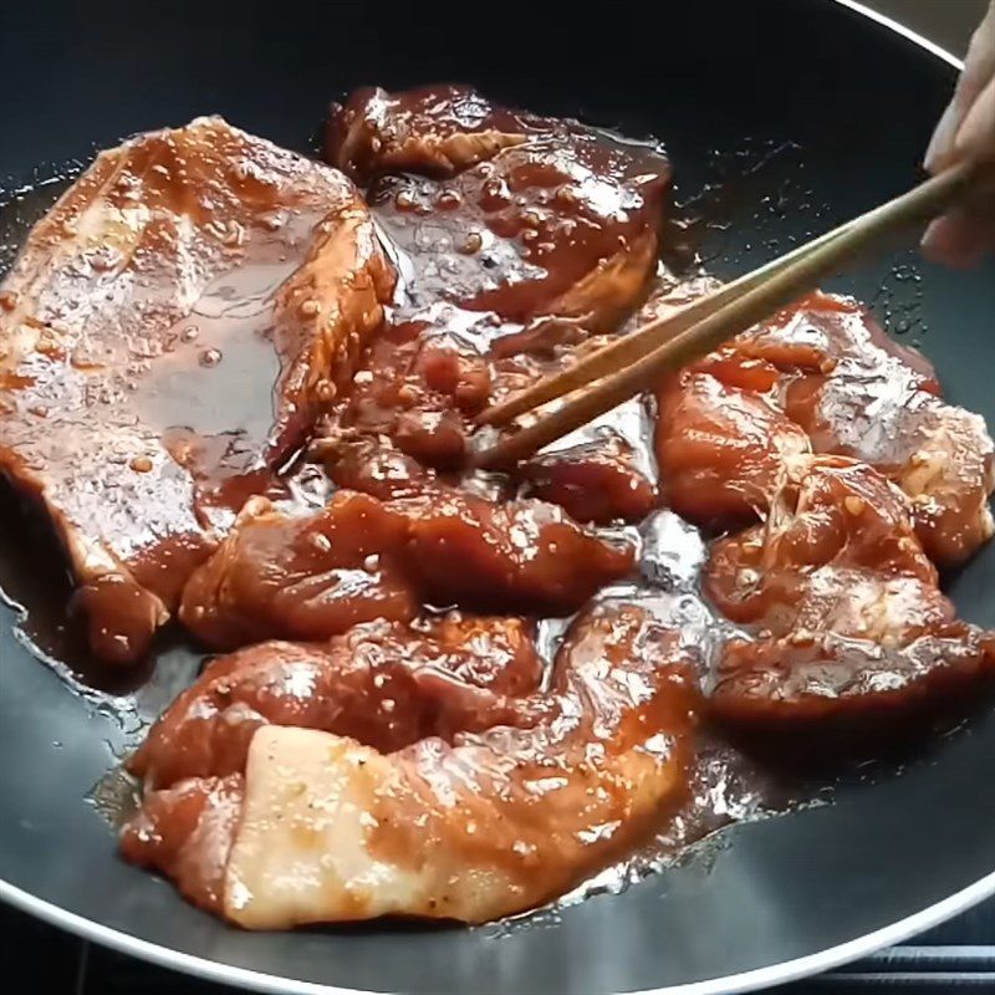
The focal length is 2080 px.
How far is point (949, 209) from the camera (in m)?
0.46
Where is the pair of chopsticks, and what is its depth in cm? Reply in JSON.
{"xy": [704, 323], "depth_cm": 51.0}
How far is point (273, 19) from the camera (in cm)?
64.5
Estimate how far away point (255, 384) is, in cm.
55.8
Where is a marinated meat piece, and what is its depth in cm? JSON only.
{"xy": [470, 795], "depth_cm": 47.1}
